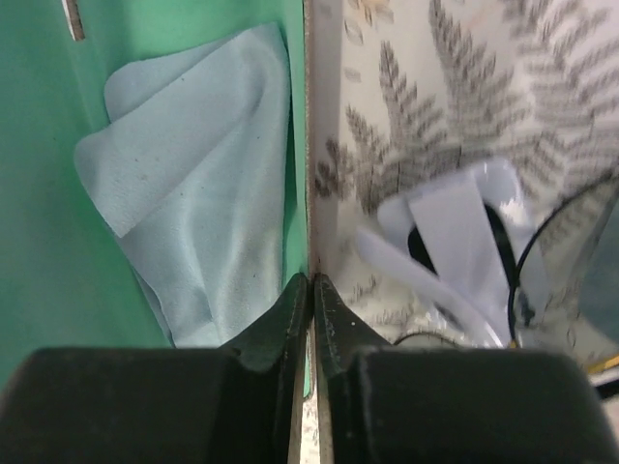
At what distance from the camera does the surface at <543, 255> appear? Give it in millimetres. 128
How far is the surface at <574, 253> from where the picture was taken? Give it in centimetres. 12.5
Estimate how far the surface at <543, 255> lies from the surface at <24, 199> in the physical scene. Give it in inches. 7.1
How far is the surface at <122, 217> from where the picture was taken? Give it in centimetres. 14.4
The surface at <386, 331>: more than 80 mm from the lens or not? yes
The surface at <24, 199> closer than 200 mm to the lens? yes
